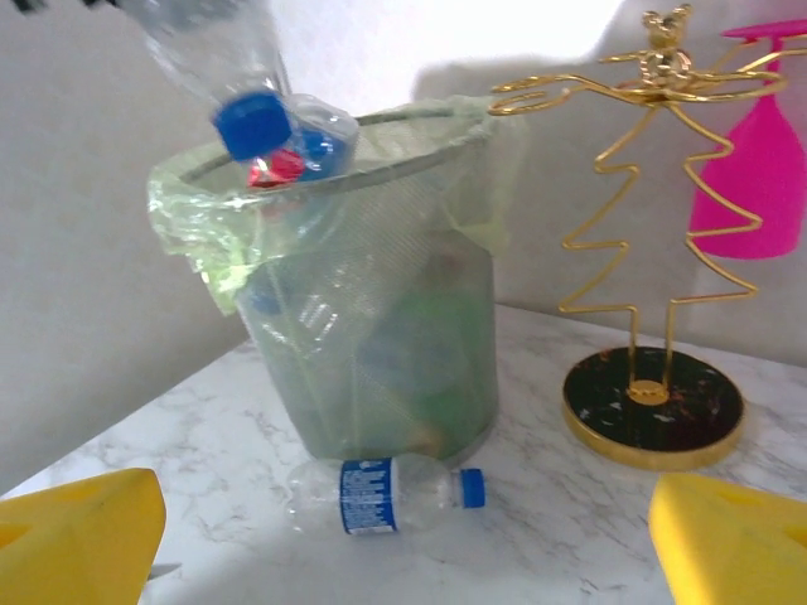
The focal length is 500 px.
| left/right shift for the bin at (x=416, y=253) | 0.6 cm to the right |
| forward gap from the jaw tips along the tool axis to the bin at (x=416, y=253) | 24.7 cm |
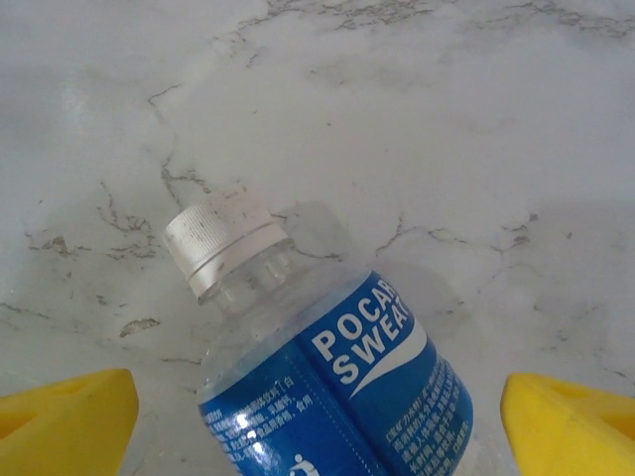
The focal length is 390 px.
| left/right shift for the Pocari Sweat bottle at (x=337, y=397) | 0.4 cm to the right |
